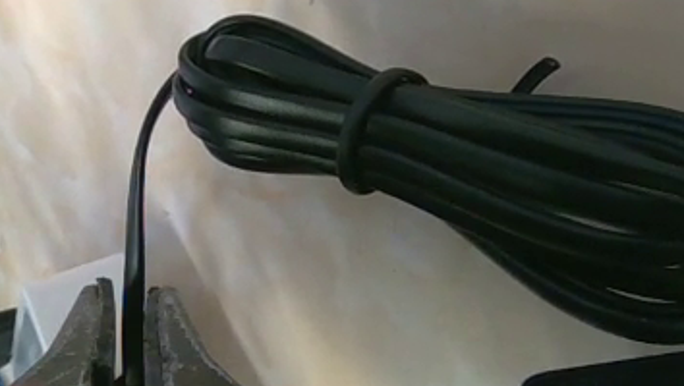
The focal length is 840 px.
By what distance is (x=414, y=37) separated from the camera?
111 millimetres

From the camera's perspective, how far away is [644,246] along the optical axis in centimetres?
8.6

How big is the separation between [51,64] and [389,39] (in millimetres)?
104

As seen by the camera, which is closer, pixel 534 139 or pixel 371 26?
pixel 534 139

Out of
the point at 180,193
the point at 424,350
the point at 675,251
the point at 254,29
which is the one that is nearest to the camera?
the point at 675,251

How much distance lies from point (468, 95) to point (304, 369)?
78mm

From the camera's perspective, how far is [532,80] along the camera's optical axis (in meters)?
0.100

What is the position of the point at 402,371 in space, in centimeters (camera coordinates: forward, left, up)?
(13.9, -0.9, -2.9)

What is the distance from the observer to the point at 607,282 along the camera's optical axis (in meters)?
0.092

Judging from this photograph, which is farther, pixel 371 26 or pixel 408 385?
pixel 408 385

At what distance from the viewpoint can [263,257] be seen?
0.154 metres

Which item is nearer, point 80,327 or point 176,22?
point 80,327

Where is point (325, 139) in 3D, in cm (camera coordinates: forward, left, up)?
(10.1, 0.2, 0.6)

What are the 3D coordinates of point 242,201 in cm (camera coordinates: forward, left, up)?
(15.2, 1.8, -0.2)

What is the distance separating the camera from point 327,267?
14.3 centimetres

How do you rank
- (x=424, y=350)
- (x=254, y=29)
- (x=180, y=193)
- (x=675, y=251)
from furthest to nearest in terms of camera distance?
(x=180, y=193) > (x=424, y=350) > (x=254, y=29) > (x=675, y=251)

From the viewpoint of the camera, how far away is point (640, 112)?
3.58 inches

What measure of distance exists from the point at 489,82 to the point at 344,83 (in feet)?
0.059

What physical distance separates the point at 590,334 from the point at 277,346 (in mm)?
69

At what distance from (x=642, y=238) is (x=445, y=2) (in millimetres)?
37

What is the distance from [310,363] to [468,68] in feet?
0.235

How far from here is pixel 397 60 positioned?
114mm

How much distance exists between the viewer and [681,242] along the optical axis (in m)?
0.086
